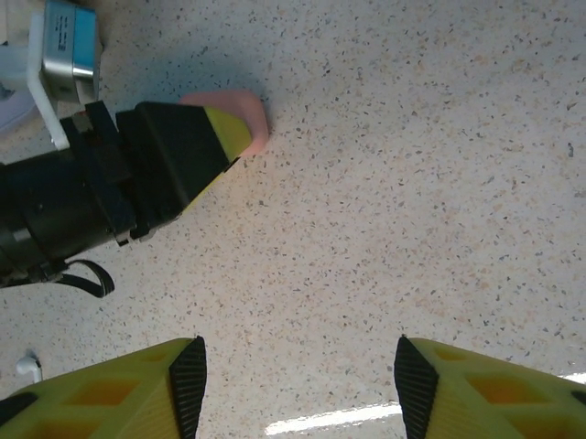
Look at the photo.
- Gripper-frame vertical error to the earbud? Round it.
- down by 8 in
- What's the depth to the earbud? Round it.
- about 14 in
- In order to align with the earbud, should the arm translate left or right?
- left
